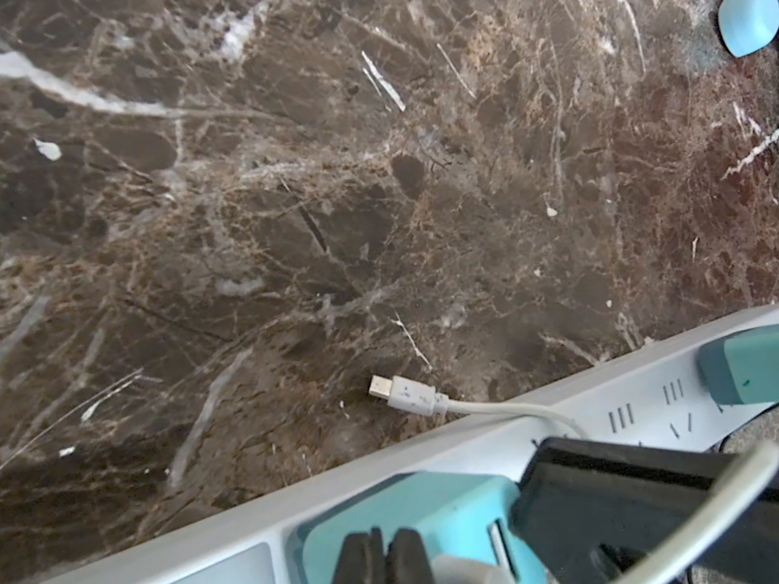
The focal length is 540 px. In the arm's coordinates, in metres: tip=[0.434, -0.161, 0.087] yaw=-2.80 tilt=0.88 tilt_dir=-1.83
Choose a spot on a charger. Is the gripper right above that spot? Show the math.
Charger: pixel (449, 503)
Spot straight below the gripper: (247, 498)
Offset right in the picture ≈ 0.024 m
Offset up in the picture ≈ 0.005 m
Picture right, in the arm's axes = (cos(yaw), sin(yaw)) = (cos(-2.80), sin(-2.80)) = (-0.942, -0.335)
Picture up, in the arm's axes = (-sin(yaw), cos(yaw)) = (0.335, -0.942)
Move = offset right * picture right + offset up * picture up = 0.024 * (-0.942, -0.335) + 0.005 * (0.335, -0.942) = (-0.021, -0.013) m
Target = tip + move = (0.434, -0.161) + (-0.021, -0.013) = (0.413, -0.174) m
Distance to move = sqrt((-0.021)^2 + (-0.013)^2) = 0.025 m
Lined up (within 0.02 m)? 0.025 >= 0.02, so no
